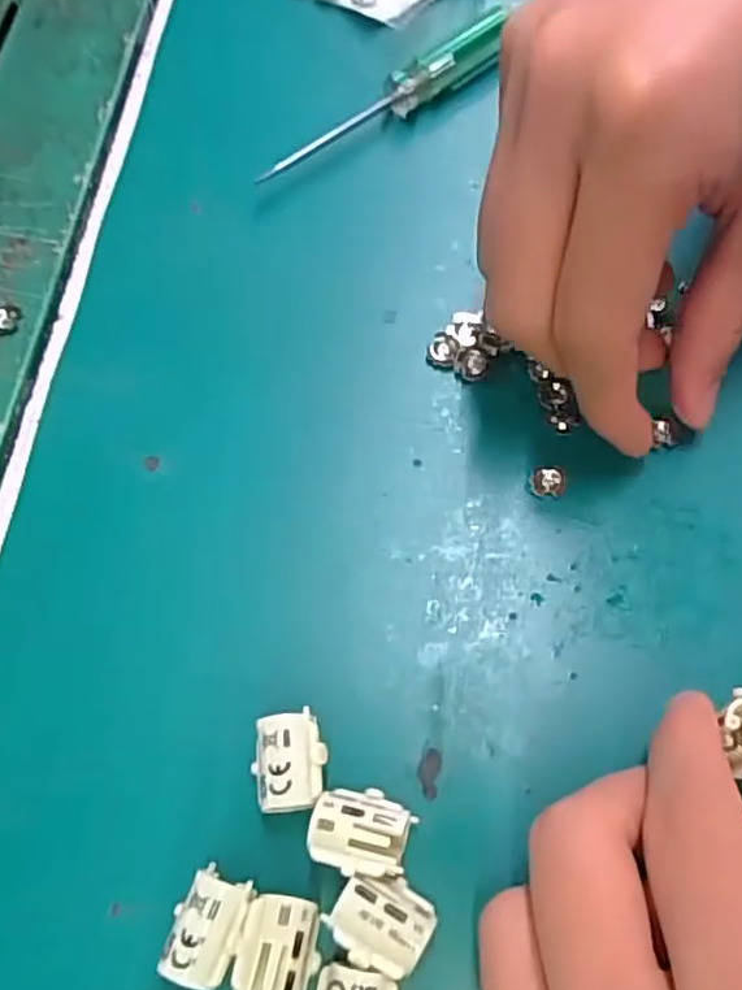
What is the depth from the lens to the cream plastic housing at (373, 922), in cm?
17.3
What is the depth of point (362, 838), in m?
0.17
